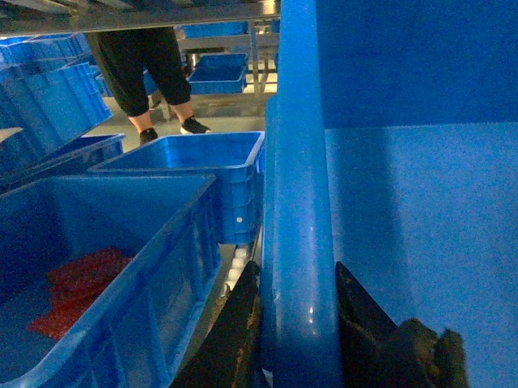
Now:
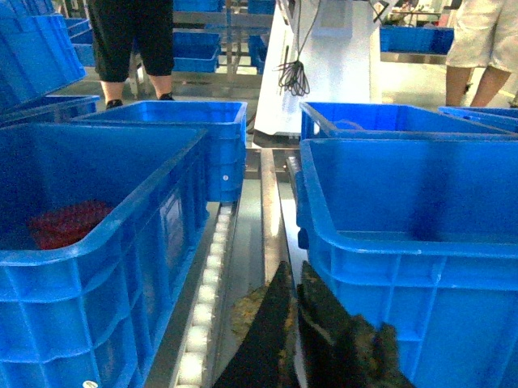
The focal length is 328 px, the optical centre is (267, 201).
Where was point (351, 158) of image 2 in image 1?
hidden
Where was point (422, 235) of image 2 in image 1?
hidden
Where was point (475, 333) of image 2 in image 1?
out of view
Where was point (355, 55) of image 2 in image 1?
hidden
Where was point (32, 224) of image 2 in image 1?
[51, 278]
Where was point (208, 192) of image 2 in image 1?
[221, 235]
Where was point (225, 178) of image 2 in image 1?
[239, 220]
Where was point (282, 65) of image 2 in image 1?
hidden
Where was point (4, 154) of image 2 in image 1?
[25, 212]
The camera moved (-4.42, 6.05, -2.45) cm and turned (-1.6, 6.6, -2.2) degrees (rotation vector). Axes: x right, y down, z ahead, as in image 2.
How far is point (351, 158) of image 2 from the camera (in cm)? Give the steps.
Match in image 1: hidden, so can't triangulate
Depth: about 50.6 cm
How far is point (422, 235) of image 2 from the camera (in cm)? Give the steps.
Match in image 1: hidden, so can't triangulate
Depth: about 55.2 cm
